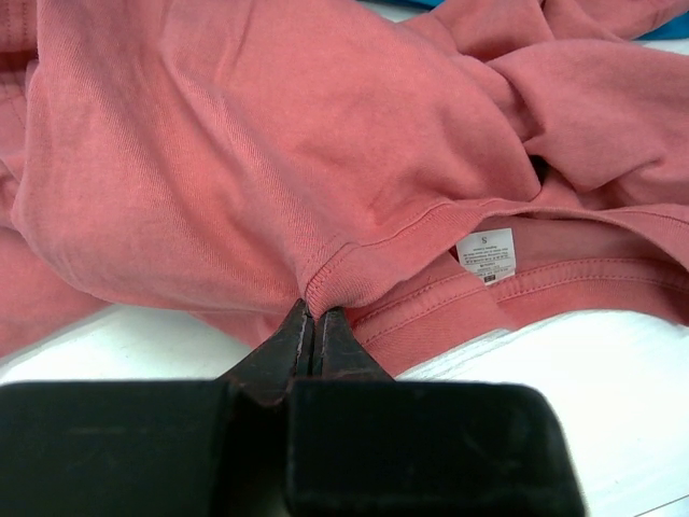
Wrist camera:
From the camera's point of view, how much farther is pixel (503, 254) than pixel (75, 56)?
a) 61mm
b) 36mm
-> b) 36mm
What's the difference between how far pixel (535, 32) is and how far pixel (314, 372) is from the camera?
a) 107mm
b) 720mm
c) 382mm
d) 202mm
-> a) 107mm
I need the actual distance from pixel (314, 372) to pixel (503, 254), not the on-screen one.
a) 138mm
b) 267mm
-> a) 138mm
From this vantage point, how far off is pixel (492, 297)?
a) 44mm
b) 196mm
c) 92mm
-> b) 196mm
